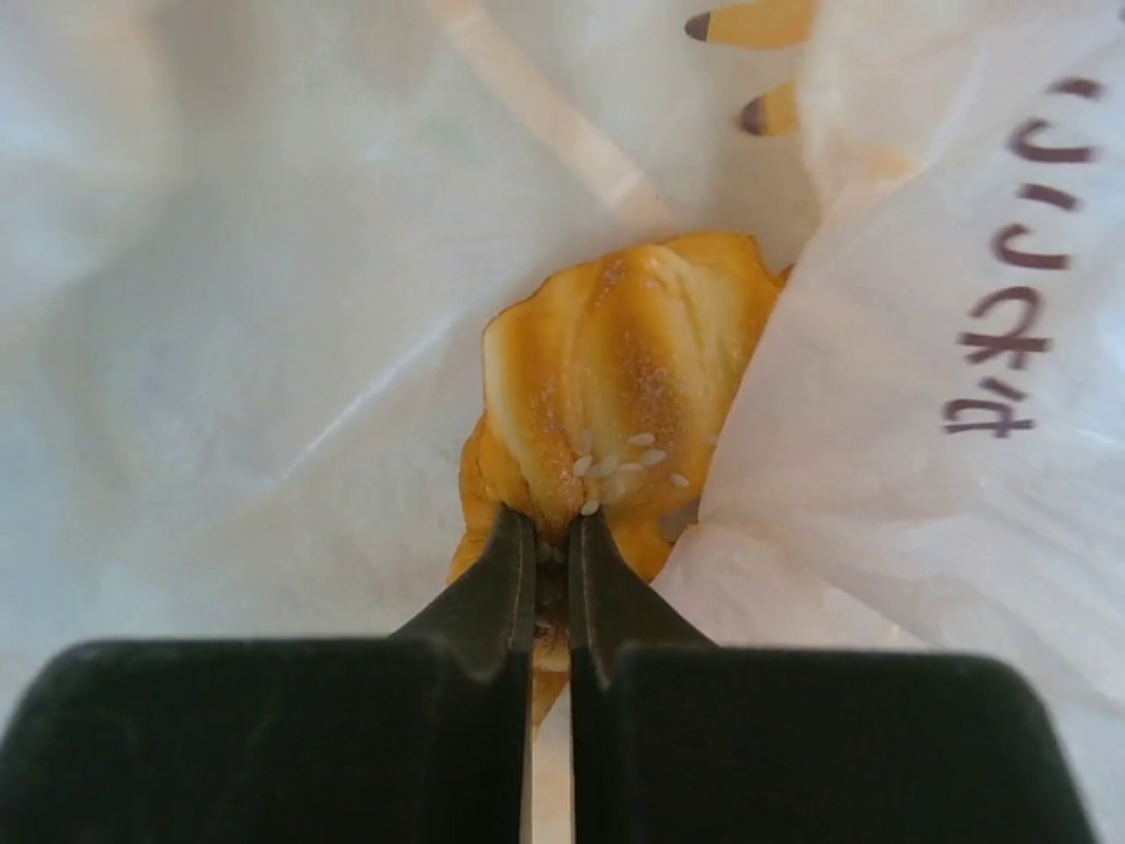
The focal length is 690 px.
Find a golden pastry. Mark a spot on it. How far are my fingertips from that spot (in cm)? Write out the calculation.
Where the fingertips would meet: pixel (556, 518), depth ≈ 14.9 cm
Golden pastry: pixel (616, 368), depth ≈ 12.8 cm
Forward = object depth - fingertip depth = 12.8 - 14.9 = -2.1 cm
Right of the fingertips ≈ 1.1 cm
Down from the fingertips ≈ -3.0 cm
Distance = sqrt(forward^2 + right^2 + down^2) = sqrt((-2.1)^2 + 1.1^2 + (-3.0)^2) = 3.8 cm
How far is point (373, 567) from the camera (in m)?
0.20
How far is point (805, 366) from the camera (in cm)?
13.8
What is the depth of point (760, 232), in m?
0.17
